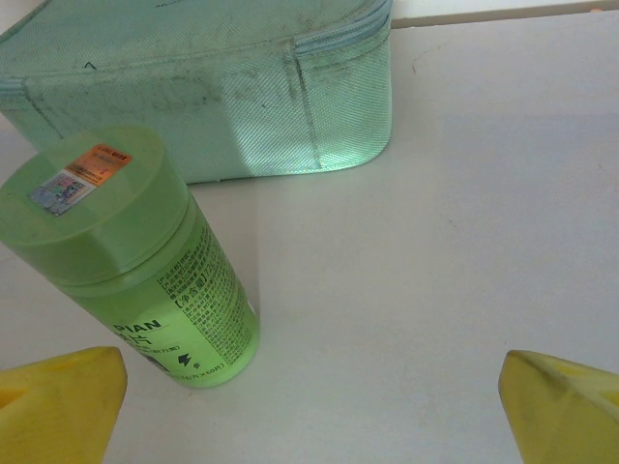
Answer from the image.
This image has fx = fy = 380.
- Estimate the camera's range to pixel (x=341, y=265). Answer in cm. Number only.
= 20.1
- What's the camera's distance to pixel (x=165, y=66)? Answer in cm. Number only.
= 19.7
- what's the gap in depth from pixel (x=367, y=55) to pixel (x=431, y=17)
Answer in cm. Number only.
= 18.5
